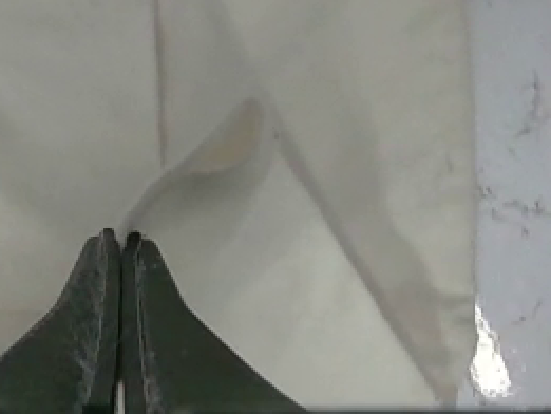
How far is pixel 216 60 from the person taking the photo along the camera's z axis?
0.26 metres

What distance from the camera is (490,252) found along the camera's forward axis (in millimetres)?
273

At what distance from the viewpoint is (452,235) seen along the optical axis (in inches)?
10.68

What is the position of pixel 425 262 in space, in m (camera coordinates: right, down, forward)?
(0.046, 0.017, 0.273)

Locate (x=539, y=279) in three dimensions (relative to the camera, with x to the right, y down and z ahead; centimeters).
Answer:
(8.0, 2.2, 27.5)

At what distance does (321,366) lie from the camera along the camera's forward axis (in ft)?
0.91

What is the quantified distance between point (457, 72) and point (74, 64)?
0.389 feet

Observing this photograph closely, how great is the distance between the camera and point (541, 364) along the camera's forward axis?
0.925ft

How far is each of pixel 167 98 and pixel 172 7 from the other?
0.094ft

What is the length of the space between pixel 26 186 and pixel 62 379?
195 millimetres

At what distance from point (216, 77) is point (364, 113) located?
4.7 centimetres

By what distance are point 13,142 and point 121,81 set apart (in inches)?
1.66

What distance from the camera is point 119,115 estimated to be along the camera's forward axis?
0.861ft

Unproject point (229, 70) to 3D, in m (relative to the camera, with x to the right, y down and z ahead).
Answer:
(-0.015, -0.043, 0.259)

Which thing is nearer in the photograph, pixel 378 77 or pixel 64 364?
pixel 64 364

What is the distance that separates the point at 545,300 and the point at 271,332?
3.37 inches

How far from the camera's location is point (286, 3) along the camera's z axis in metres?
0.26

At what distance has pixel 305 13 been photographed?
0.26 m

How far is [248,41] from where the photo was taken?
10.13 inches

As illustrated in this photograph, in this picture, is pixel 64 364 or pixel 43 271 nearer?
pixel 64 364
